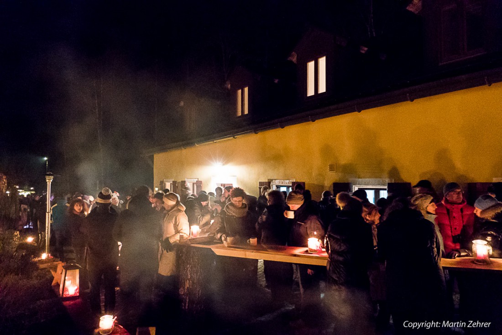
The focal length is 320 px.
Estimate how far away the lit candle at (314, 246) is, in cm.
472.3
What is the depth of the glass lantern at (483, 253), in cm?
400.8
